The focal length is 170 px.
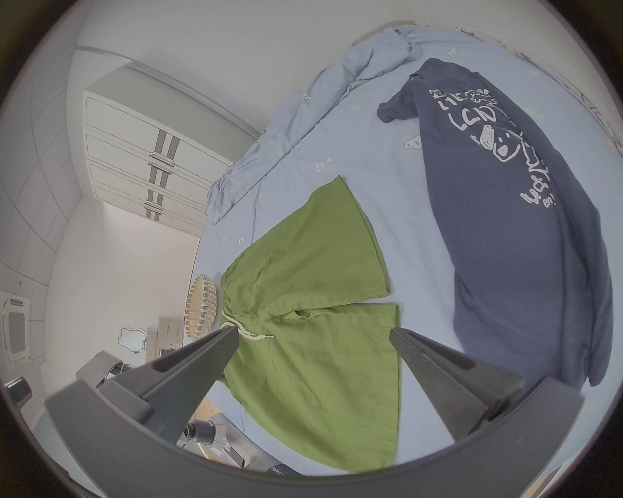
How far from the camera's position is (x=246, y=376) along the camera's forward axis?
31.3cm

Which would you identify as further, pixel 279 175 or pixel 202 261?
pixel 202 261

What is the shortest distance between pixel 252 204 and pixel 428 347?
677 mm

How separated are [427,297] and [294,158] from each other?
0.539 metres

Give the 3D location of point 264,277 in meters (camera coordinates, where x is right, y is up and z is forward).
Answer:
(-0.101, -0.062, 0.362)

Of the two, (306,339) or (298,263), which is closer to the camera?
(306,339)

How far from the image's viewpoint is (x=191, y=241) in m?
2.205

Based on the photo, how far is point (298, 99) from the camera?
55.5 centimetres

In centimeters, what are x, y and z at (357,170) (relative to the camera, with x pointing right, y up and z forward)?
(9.5, 15.8, 31.1)

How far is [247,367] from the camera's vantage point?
32.7 centimetres

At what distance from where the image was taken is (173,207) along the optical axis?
1561 millimetres

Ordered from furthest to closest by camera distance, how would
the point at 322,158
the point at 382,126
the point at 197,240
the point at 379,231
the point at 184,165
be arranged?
the point at 197,240
the point at 184,165
the point at 322,158
the point at 382,126
the point at 379,231

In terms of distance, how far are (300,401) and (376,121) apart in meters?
0.588

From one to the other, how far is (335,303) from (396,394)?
5.85 inches

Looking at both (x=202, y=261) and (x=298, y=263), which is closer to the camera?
(x=298, y=263)

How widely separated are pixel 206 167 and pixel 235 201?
2.476 feet

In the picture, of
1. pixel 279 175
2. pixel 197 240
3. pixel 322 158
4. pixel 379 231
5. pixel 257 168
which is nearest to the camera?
pixel 379 231

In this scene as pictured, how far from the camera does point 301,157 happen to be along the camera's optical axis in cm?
48.8

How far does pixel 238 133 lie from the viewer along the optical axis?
1.297m

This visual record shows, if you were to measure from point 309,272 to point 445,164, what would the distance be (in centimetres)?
27.5

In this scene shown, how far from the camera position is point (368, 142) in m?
0.314

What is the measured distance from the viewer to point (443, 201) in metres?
0.180

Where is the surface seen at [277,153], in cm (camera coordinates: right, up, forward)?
(-12.6, 37.2, 59.2)
